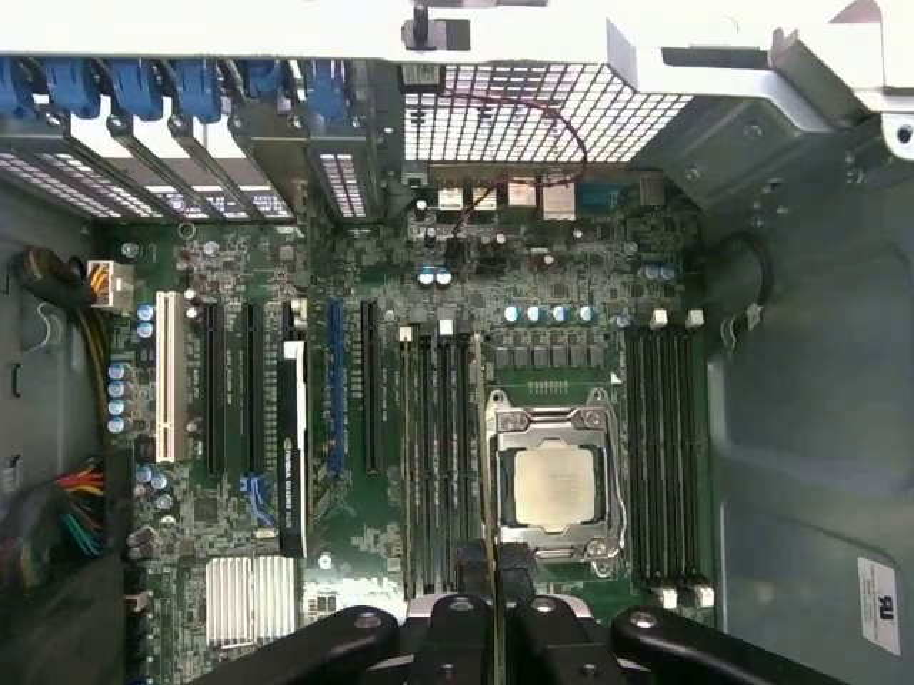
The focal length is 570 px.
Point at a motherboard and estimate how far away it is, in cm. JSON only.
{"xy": [322, 391], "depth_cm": 25.3}
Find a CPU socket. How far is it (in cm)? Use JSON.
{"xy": [557, 470], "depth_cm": 30.0}
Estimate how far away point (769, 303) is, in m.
0.267
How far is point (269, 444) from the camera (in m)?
0.295
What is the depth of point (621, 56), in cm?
17.1
